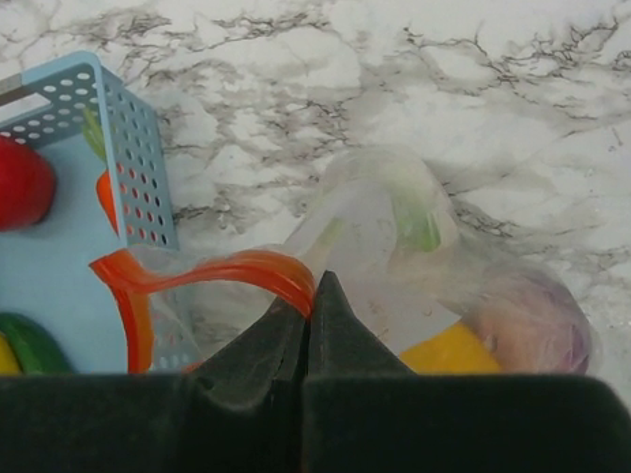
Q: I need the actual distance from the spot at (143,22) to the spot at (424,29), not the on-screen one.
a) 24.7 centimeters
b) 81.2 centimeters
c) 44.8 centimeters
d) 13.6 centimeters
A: a
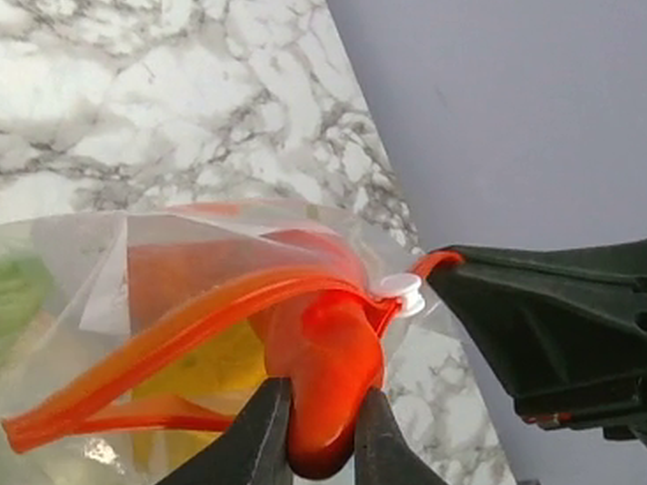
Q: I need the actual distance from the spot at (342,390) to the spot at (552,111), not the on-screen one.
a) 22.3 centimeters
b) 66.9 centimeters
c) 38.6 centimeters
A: b
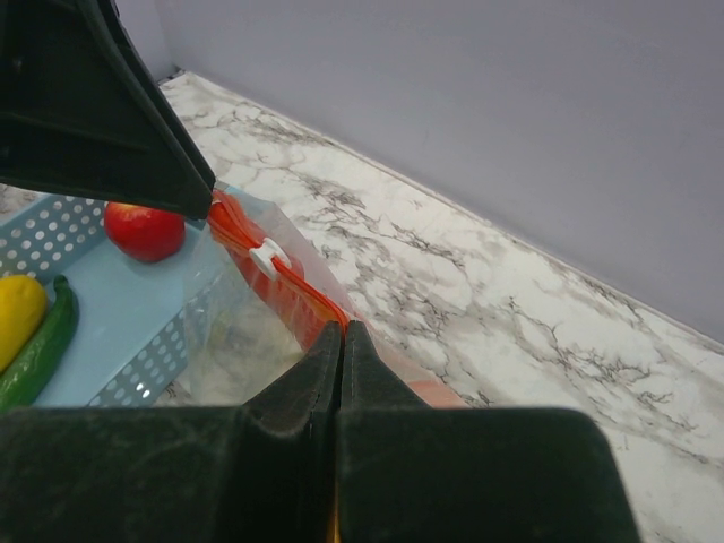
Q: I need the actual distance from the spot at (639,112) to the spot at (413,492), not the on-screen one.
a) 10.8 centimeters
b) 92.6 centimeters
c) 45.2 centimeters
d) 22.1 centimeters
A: c
